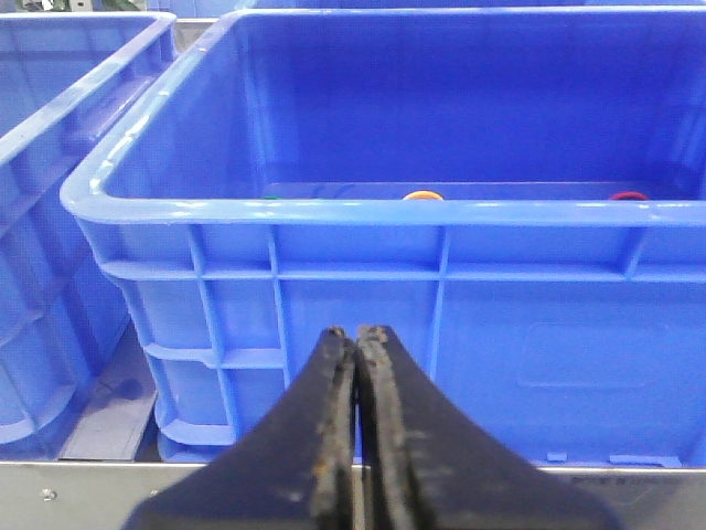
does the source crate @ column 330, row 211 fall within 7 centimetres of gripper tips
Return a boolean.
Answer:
false
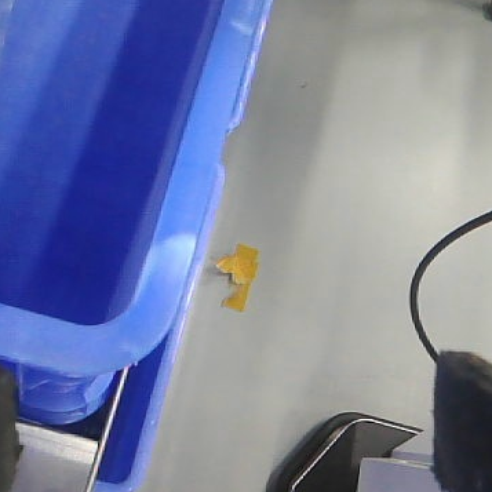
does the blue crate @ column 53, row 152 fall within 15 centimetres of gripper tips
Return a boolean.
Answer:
false
